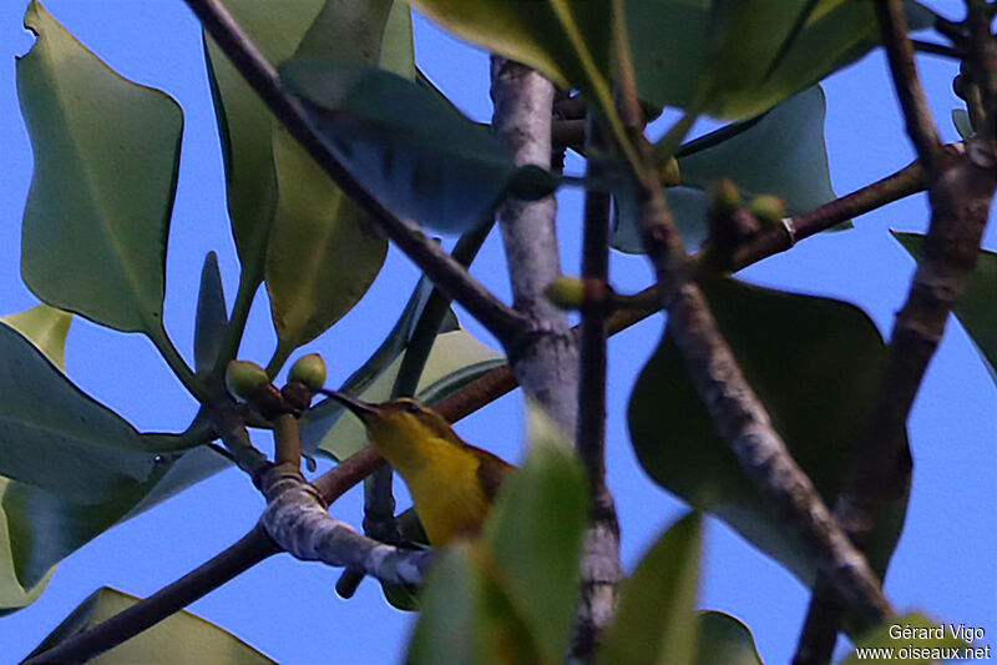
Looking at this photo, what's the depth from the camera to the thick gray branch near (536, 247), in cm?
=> around 67.9 cm
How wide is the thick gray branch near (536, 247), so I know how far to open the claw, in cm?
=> around 1.6 cm
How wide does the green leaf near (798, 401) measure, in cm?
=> around 7.6 cm
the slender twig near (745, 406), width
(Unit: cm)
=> around 1.2 cm
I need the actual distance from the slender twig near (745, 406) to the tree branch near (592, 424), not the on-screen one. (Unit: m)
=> around 0.055 m
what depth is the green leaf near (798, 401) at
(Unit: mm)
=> around 639 mm
